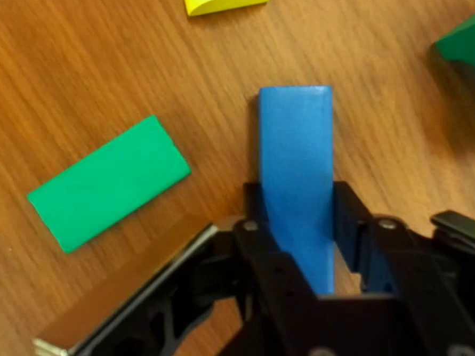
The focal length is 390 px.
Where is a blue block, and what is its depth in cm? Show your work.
Location: (297, 163)
Edges: (263, 190), (332, 190)
Size in pixels = 332 - 263 = 69 px
Real size ≈ 2.8 cm
Distance = focal length · real size / size in pixels = 390 · 2.8 / 69 = 15.8 cm
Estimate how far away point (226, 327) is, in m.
0.176
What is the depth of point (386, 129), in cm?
18.0
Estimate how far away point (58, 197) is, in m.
0.154
